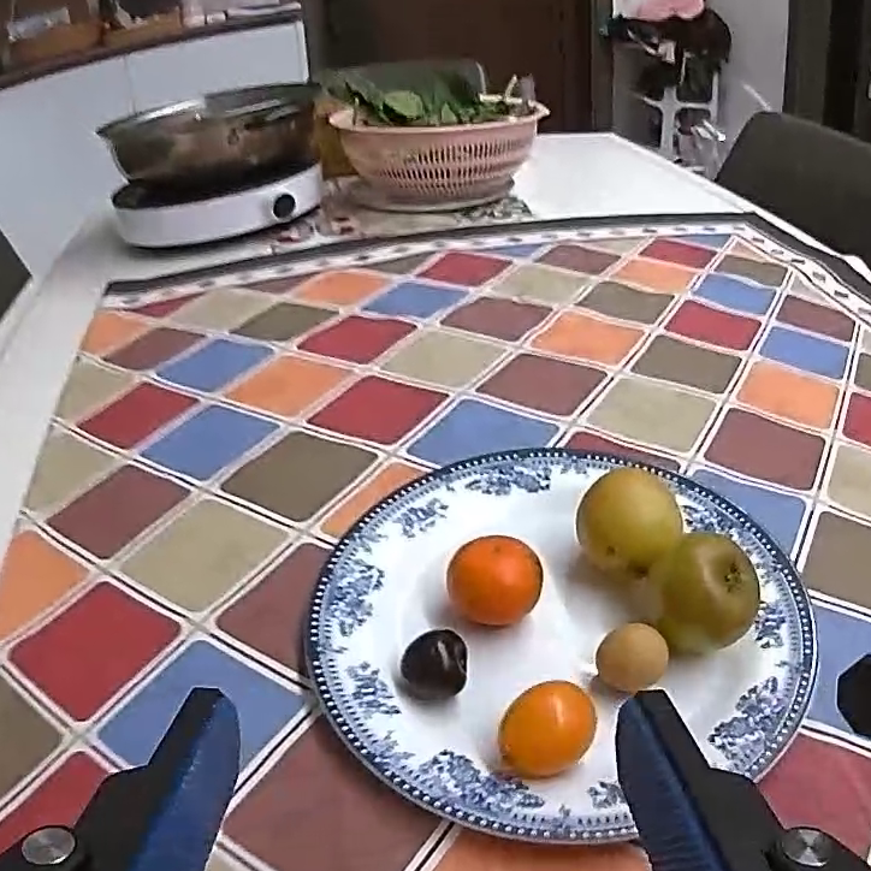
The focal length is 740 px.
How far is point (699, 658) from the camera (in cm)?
28.7
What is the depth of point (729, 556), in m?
0.28
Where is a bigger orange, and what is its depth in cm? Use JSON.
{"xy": [492, 573], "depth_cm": 29.5}
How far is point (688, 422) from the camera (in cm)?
42.6
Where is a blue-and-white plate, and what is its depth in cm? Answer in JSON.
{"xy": [739, 698], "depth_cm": 26.6}
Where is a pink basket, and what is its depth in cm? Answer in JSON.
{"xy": [419, 166], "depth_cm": 70.9}
